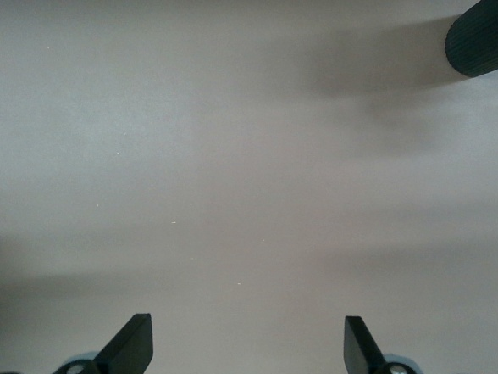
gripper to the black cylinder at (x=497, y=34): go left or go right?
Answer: Right.
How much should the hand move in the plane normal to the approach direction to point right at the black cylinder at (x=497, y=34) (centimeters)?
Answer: Right: 27.5 centimeters and up: 23.2 centimeters.
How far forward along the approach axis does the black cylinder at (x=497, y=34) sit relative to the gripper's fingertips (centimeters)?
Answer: 24.1 centimeters.
